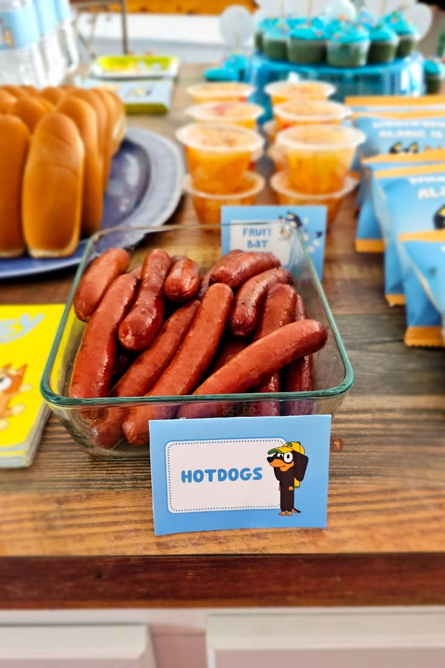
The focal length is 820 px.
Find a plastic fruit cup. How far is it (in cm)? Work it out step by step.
Pixel: (219, 155)
Edges: (185, 153), (256, 155)
Apparent span = sqrt((256 - 185)^2 + (155 - 153)^2) = 71 px
Real span: about 7.6 cm
Distance = focal length * real span / apparent span = 820 * 7.6 / 71 = 87.8 cm
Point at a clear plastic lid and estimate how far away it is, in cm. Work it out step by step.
Pixel: (320, 137)
Edges: (277, 138), (366, 137)
Apparent span = sqrt((366 - 277)^2 + (138 - 137)^2) = 89 px
Real span: about 9.5 cm
Distance = focal length * real span / apparent span = 820 * 9.5 / 89 = 87.5 cm
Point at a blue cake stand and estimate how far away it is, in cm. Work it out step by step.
Pixel: (339, 78)
Edges: (244, 78), (423, 78)
Apparent span = 423 - 244 = 179 px
Real span: about 25.3 cm
Distance = focal length * real span / apparent span = 820 * 25.3 / 179 = 115.9 cm
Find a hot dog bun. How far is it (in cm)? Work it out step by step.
Pixel: (52, 187)
Edges: (49, 256), (58, 114)
Apparent span = sqrt((58 - 49)^2 + (256 - 114)^2) = 142 px
Real span: about 14.5 cm
Distance = focal length * real span / apparent span = 820 * 14.5 / 142 = 83.7 cm
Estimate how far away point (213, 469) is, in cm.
58.0
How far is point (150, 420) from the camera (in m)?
0.57
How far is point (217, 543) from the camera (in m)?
0.59
